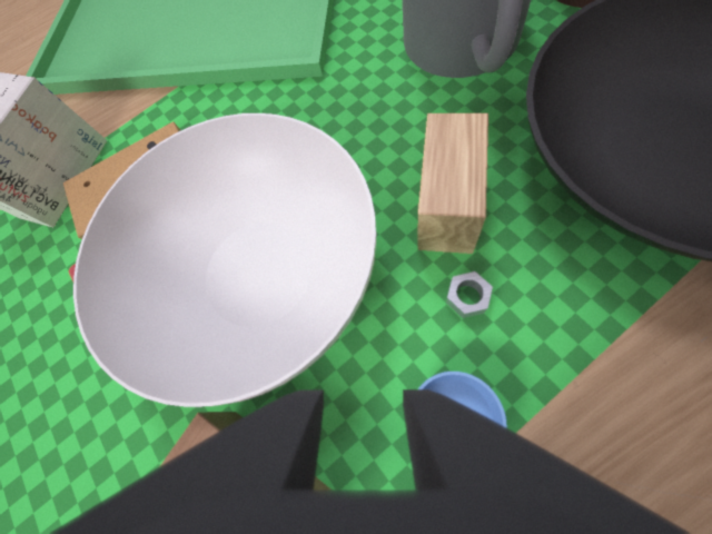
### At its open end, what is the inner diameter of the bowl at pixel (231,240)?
141 mm

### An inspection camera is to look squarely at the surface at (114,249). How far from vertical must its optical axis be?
65 deg

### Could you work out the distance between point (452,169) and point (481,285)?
57 mm

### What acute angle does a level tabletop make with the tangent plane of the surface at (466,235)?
90 deg

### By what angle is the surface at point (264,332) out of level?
27 deg

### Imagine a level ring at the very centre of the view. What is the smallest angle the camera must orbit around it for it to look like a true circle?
23 deg

